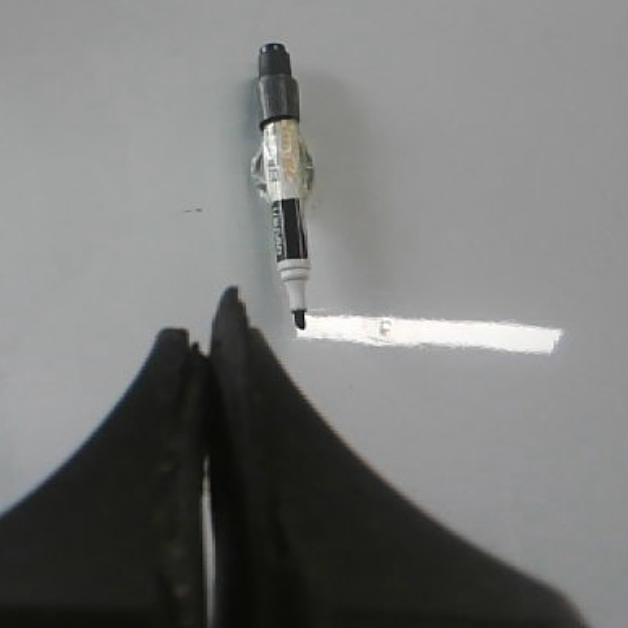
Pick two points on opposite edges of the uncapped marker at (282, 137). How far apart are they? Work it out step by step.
Real size ≈ 11.4 cm
Endpoints: (282, 46), (282, 280)
Apparent size = 280 − 46 = 234 px
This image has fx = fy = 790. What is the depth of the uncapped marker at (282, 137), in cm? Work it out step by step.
Distance from the camera = focal length × real size ÷ apparent size = 790 × 11.4 ÷ 234 = 38.5 cm
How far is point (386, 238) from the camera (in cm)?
38.0
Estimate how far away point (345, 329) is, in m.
0.371
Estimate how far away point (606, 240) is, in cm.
37.5
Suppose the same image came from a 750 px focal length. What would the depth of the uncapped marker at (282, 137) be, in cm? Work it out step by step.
Distance from the camera = focal length × real size ÷ apparent size = 750 × 11.4 ÷ 234 = 36.5 cm
